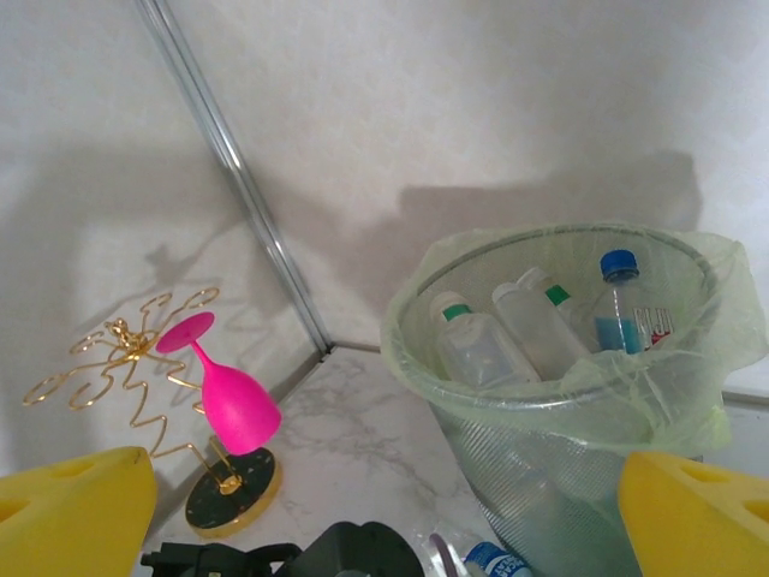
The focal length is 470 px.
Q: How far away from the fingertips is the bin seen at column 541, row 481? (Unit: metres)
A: 0.320
